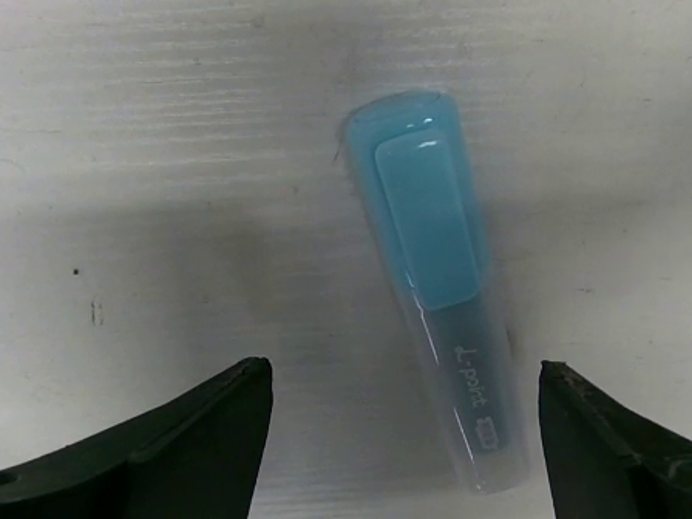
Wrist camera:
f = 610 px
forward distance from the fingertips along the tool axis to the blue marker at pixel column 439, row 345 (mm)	6
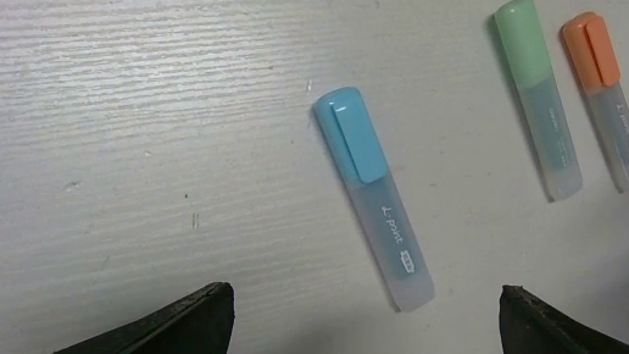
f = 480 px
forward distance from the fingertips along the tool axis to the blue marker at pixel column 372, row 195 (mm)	84
